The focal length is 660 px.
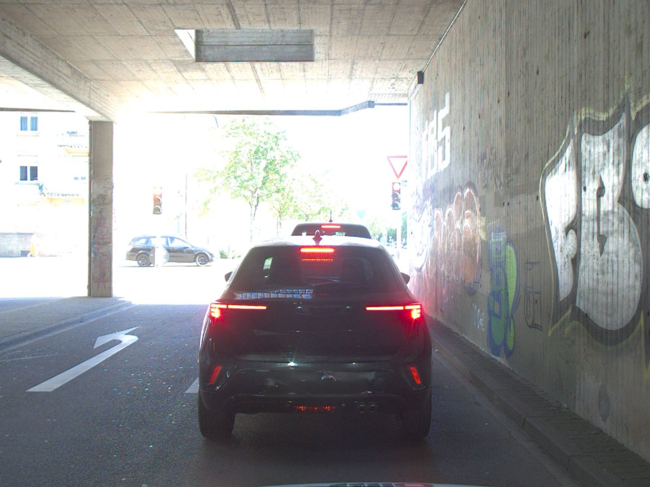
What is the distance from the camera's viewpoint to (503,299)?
789cm

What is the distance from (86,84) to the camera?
13.9 m

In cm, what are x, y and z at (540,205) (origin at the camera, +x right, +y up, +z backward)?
(218, 37, -658)

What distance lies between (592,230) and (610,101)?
1.01m

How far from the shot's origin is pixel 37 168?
5267 cm

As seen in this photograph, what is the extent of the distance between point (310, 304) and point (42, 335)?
7.23 metres

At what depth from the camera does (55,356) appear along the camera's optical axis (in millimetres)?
8639

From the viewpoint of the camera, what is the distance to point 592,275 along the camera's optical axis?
5.30m

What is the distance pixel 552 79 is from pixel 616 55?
132cm

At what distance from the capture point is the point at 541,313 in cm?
651

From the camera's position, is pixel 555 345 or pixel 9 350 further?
pixel 9 350

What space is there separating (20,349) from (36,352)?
1.00 feet

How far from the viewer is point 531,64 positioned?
6896mm

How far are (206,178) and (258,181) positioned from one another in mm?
5074

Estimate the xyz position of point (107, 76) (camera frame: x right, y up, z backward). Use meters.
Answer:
(-4.57, 3.34, -13.93)

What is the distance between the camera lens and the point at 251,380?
471 cm

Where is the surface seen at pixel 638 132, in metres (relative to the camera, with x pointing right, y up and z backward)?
(2.19, 0.74, -4.51)

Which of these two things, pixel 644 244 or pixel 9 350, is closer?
pixel 644 244

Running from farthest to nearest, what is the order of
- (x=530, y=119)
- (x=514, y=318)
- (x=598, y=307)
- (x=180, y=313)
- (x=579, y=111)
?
(x=180, y=313), (x=514, y=318), (x=530, y=119), (x=579, y=111), (x=598, y=307)

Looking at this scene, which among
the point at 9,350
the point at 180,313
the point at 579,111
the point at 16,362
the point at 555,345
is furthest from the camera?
the point at 180,313

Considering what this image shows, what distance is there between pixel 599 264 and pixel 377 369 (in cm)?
210

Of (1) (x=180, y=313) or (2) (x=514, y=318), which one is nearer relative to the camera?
(2) (x=514, y=318)

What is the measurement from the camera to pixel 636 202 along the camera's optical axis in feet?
15.1
